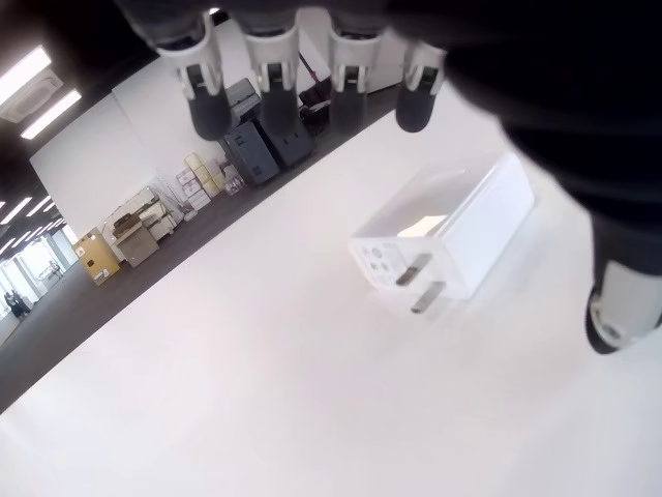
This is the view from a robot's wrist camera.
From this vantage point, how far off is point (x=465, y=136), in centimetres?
32.3
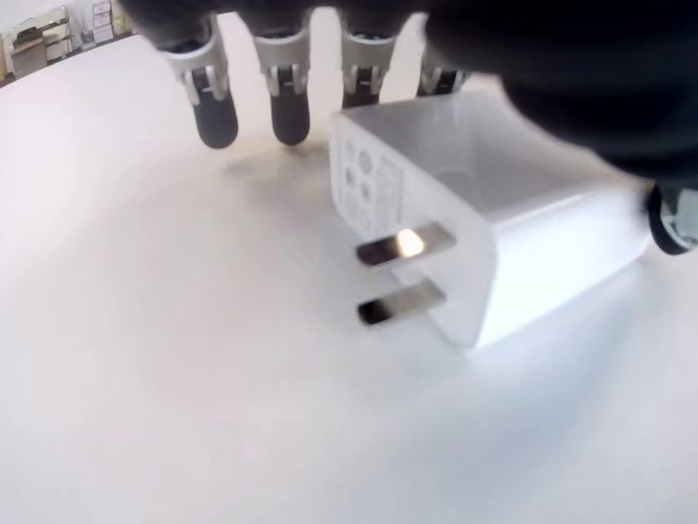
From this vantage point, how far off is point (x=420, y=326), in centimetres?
10.5
